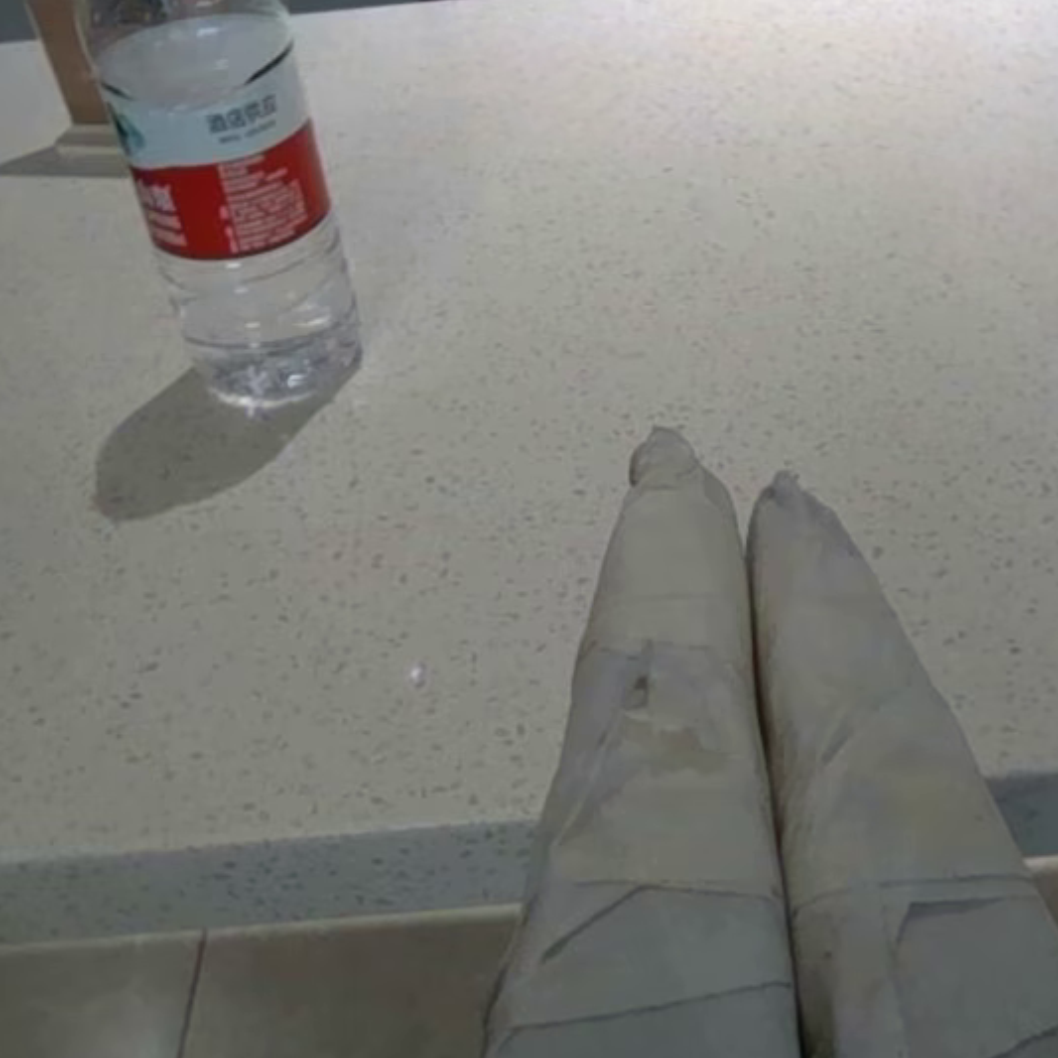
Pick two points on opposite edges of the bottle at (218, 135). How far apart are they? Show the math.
Actual size ≈ 6.1 cm
Endpoints: (128, 163), (308, 108)
Size in the image = √((308 - 128)² + (163 - 108)²) = 188 px
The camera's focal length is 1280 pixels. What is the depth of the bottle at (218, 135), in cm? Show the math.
Distance = focal length × actual size / size in the image = 1280 × 6.1 / 188 = 41.5 cm
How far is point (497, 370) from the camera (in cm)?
47.5
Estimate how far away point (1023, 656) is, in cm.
35.7
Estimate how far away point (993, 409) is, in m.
0.435
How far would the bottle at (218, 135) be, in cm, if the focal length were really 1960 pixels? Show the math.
Distance = focal length × actual size / size in the image = 1960 × 6.1 / 188 = 63.6 cm
